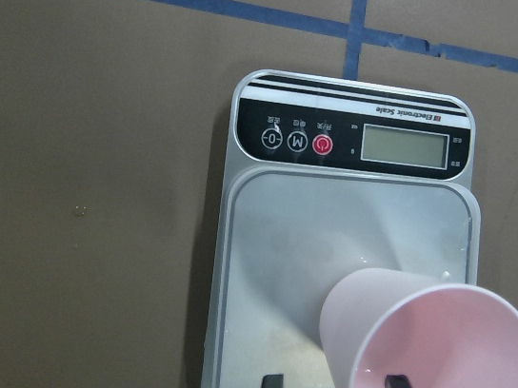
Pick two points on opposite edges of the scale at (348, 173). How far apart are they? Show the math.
Physical size ≈ 15.0 cm
Edge pixels: (219, 226), (477, 255)
Apparent size = √((477 − 219)² + (255 − 226)²) = 260 px
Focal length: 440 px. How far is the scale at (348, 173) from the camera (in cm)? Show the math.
Distance = focal length × physical size ÷ apparent size = 440 × 15.0 ÷ 260 = 25.4 cm
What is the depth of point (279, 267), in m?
0.24
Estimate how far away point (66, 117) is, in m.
0.24
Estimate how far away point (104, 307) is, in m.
0.25
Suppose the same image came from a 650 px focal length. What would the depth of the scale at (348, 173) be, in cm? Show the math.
Distance = focal length × physical size ÷ apparent size = 650 × 15.0 ÷ 260 = 37.5 cm
